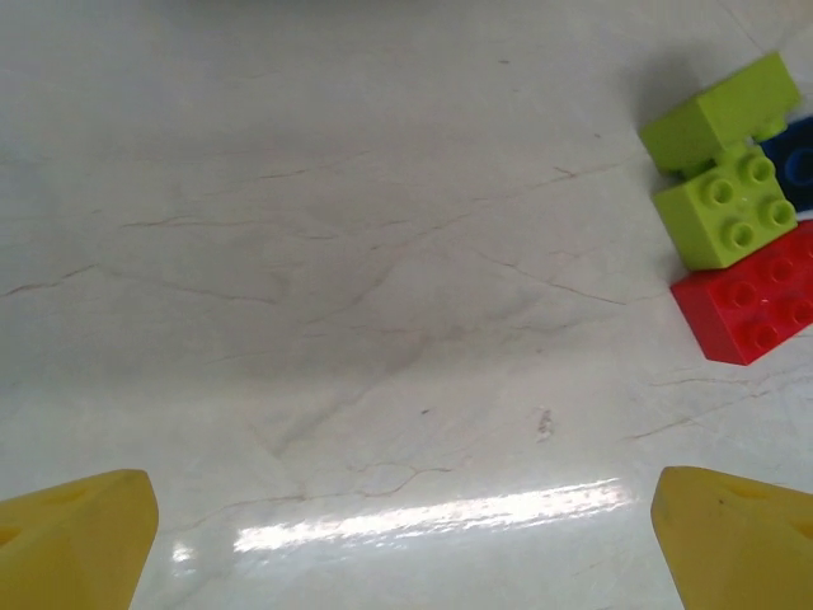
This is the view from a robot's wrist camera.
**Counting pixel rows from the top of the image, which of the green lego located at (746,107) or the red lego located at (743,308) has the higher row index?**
The red lego.

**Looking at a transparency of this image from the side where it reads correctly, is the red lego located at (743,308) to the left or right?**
Right.

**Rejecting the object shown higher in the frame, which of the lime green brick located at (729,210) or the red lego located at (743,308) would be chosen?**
The red lego.

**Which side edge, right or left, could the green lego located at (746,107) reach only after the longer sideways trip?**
Left.

